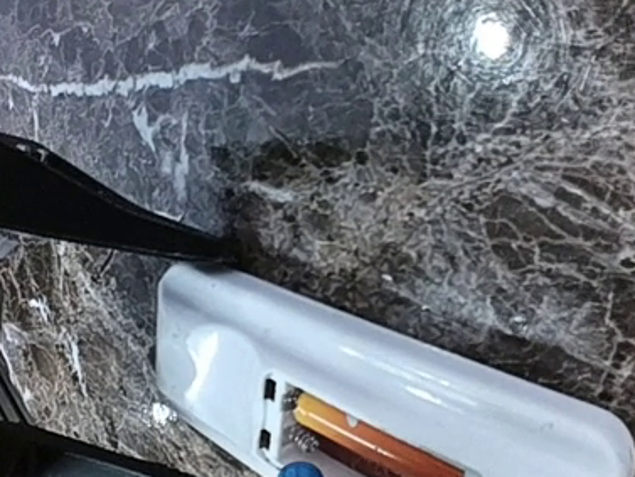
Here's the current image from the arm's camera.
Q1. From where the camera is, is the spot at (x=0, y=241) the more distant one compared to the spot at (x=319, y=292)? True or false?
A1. True.

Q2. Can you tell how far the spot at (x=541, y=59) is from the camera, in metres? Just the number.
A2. 0.101

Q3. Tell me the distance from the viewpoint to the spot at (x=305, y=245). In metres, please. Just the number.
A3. 0.145

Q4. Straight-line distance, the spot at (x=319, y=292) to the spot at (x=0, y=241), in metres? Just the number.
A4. 0.257

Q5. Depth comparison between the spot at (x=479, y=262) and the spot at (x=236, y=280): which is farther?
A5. spot at (x=236, y=280)

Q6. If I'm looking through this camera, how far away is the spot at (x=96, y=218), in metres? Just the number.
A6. 0.127

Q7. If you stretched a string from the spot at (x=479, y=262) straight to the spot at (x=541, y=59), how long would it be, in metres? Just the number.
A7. 0.042

